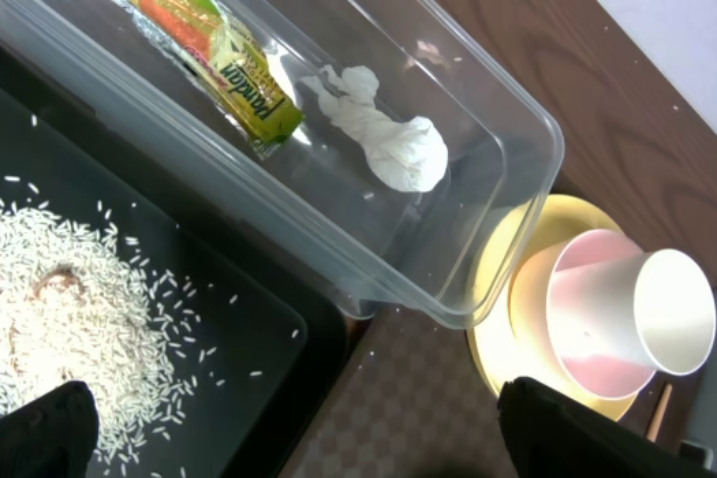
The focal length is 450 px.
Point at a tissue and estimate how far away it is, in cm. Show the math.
Position in the image: (403, 145)
Endpoints: (341, 76), (434, 185)
Apparent size = sqrt((434 - 341)^2 + (185 - 76)^2) = 143 px
Real size: about 9.0 cm
Depth = focal length * real size / apparent size = 450 * 9.0 / 143 = 28.3 cm
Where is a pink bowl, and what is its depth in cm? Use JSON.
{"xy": [609, 377], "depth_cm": 30.6}
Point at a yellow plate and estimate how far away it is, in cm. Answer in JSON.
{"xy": [570, 217], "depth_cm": 35.4}
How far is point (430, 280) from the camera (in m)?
0.255
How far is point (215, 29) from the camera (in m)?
0.266
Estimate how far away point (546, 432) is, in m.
0.080
